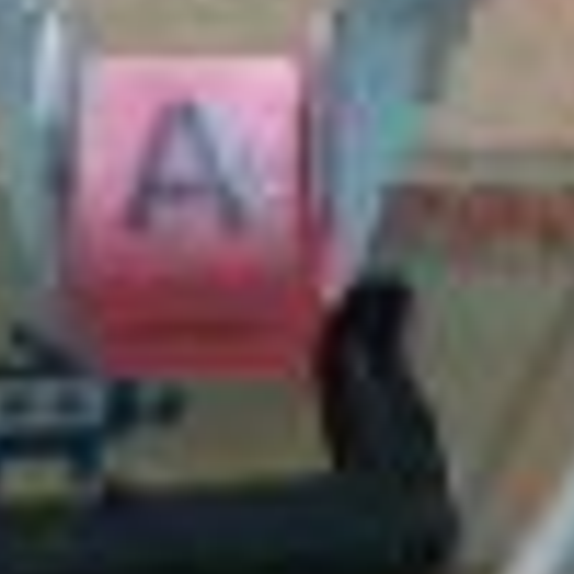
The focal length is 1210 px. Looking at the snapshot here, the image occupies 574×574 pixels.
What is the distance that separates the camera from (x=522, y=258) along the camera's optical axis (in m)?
0.382

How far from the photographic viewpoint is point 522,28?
39.5 centimetres

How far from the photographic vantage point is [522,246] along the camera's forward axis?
37.7 cm

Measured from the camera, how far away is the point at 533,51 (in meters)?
0.387

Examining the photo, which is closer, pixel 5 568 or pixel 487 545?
pixel 5 568

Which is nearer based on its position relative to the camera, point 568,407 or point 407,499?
point 407,499

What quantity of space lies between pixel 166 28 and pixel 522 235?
125 mm

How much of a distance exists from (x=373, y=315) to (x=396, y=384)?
0.074ft

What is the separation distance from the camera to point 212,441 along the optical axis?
0.416 metres

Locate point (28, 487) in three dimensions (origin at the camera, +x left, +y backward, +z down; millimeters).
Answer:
(88, -413, 68)

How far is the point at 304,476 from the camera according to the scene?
346mm

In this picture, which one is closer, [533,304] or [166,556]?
[166,556]

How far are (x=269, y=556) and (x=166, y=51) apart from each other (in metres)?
0.145

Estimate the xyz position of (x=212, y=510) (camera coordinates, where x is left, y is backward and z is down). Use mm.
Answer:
(20, -325, 60)

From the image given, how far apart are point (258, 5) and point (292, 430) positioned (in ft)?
0.480

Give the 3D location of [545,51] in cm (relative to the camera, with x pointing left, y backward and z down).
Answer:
(-8.2, -38.8, -7.6)

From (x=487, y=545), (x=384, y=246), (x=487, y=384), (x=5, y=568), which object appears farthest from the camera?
(x=487, y=545)

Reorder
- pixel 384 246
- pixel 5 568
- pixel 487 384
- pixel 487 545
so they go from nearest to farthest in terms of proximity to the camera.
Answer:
1. pixel 5 568
2. pixel 384 246
3. pixel 487 384
4. pixel 487 545

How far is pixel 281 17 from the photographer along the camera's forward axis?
0.371m

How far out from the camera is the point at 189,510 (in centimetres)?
32.3

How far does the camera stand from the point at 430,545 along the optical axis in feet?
1.122

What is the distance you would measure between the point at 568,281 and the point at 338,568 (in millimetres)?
127

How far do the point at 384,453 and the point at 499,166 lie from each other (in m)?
0.090
